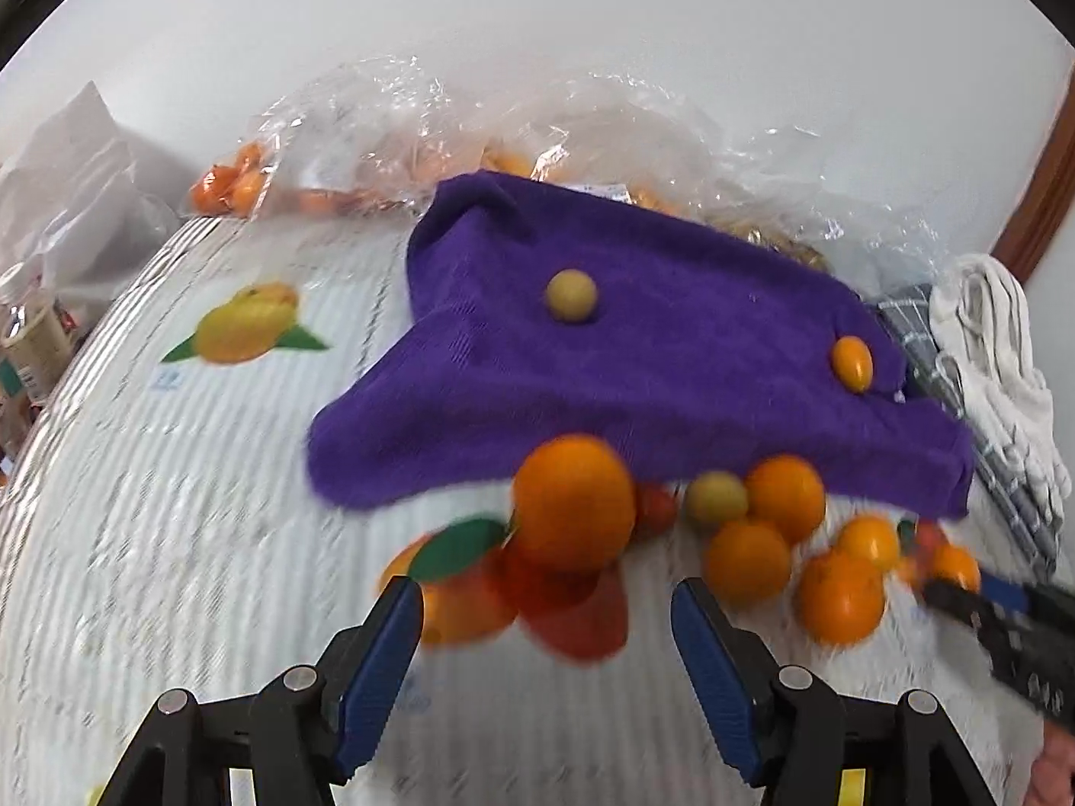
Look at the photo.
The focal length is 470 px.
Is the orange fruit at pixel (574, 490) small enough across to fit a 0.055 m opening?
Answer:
Yes.
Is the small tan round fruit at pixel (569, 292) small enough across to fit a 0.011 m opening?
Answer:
No.
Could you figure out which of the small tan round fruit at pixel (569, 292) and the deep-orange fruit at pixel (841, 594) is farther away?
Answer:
The small tan round fruit.
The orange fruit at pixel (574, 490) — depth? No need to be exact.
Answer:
0.13 m.
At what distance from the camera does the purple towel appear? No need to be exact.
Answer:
0.24 m.
